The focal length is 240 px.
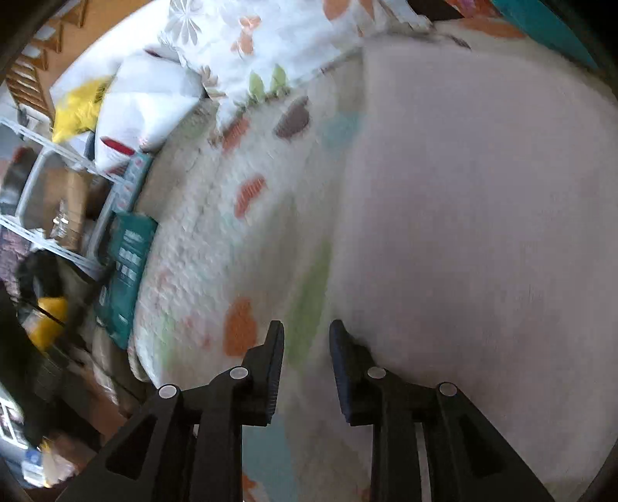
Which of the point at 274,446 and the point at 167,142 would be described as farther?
the point at 167,142

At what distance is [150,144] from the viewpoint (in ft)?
1.850

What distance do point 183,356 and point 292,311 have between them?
0.609 feet

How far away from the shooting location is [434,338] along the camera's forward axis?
0.095m

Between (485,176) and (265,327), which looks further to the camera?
(265,327)

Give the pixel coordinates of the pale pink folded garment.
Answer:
(475, 216)

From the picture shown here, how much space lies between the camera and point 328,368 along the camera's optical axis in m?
0.127

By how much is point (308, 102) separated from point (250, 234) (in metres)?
0.184

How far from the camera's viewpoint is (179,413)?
5.6 cm

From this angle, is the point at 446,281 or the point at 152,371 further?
the point at 152,371

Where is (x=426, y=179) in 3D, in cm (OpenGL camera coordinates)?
(6.5, 4.7, -11.0)

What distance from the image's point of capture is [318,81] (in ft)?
0.812

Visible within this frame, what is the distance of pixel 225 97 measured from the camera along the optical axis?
1.203 feet

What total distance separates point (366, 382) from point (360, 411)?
1.1cm

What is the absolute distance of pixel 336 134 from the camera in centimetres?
19.6

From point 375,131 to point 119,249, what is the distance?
65.8 cm

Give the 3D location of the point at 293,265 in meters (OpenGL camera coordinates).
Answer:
(-0.009, 0.001, -0.179)

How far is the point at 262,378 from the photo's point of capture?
7.7cm
